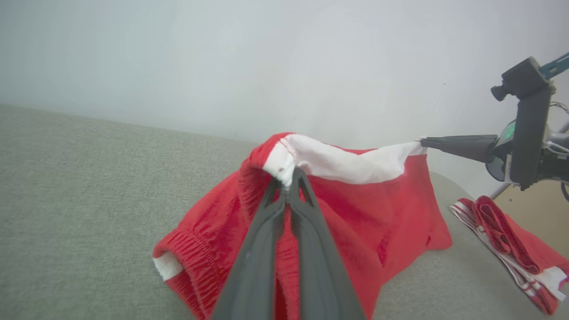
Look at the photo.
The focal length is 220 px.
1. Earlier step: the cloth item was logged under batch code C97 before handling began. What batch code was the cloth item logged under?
The cloth item was logged under batch code C97.
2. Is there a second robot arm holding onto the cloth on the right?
Yes, a gripper on the right is pinching a corner of the cloth.
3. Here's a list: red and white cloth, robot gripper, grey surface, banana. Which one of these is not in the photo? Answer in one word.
Banana
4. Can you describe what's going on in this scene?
Two robot grippers are handling a red cloth item with white trim over a grey surface. One gripper reaches in from the bottom of the view, while another holds the cloth from the right. Another red and white piece of fabric lies folded at the right, and a pale wall fills the background.
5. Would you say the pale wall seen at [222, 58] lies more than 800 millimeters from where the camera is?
No
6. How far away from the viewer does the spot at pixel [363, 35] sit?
440 millimeters
